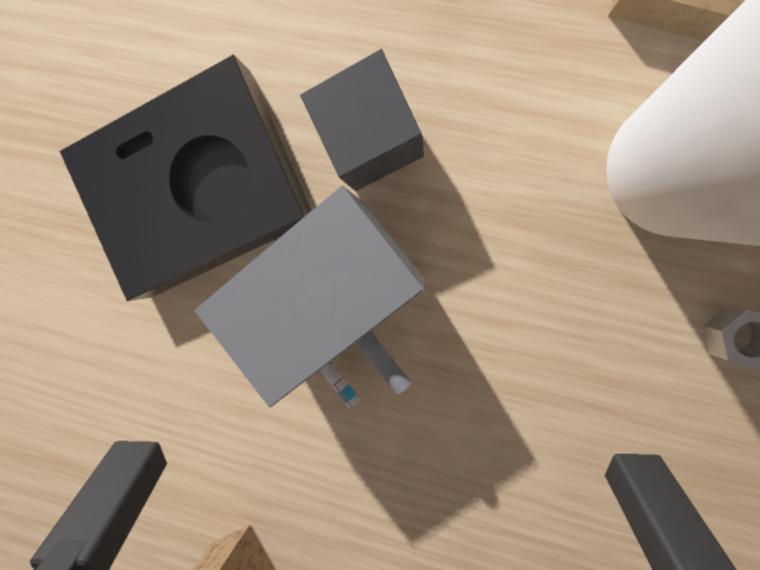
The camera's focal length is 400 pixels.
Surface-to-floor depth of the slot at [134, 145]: 4 millimeters
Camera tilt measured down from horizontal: 82 deg
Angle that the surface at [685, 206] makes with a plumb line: 6 deg
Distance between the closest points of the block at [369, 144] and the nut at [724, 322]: 125 millimeters
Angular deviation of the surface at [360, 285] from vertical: 90 deg
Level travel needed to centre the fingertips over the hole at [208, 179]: 107 millimeters
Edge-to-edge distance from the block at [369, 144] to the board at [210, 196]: 19 millimeters
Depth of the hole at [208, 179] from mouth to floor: 7 millimeters
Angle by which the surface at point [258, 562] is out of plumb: 0 deg
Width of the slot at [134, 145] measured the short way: 6 millimeters
